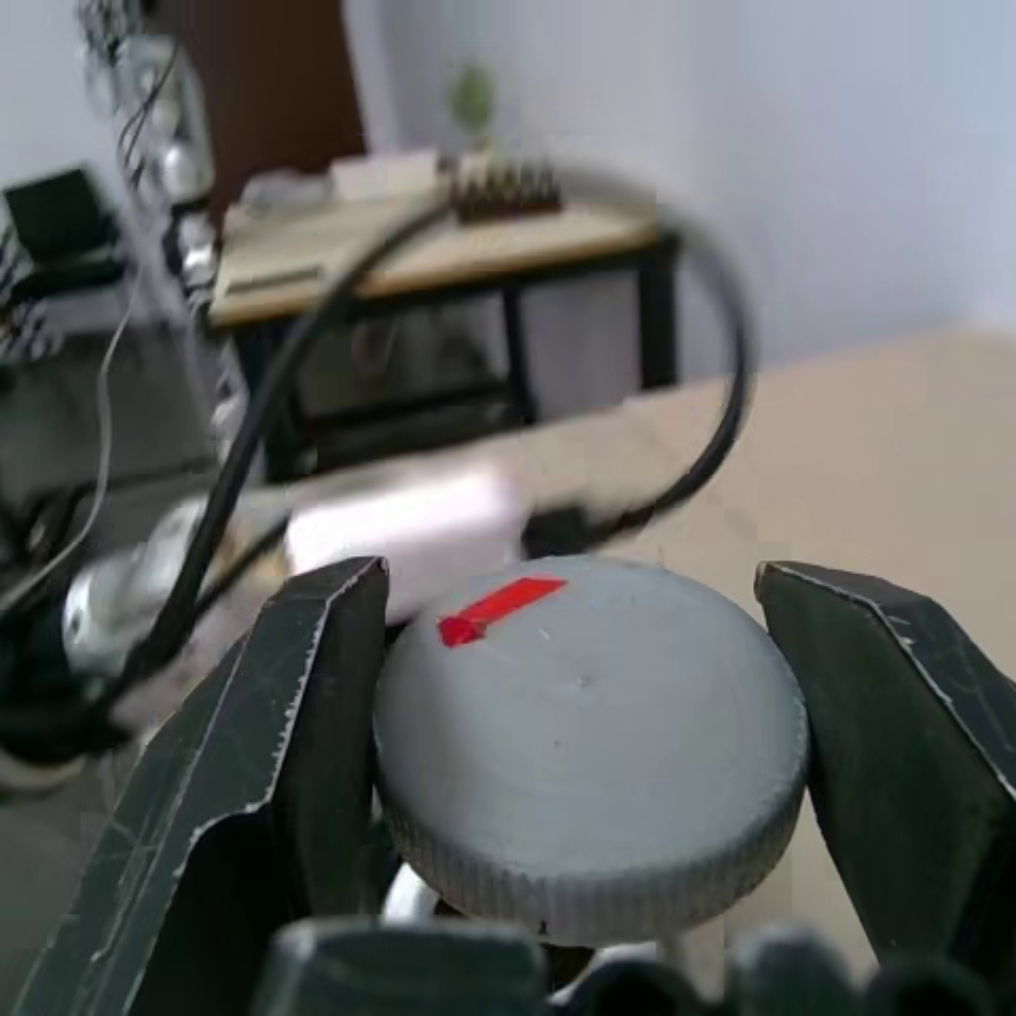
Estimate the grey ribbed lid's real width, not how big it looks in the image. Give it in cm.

4.2 cm

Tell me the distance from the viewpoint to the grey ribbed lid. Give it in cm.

7.9 cm

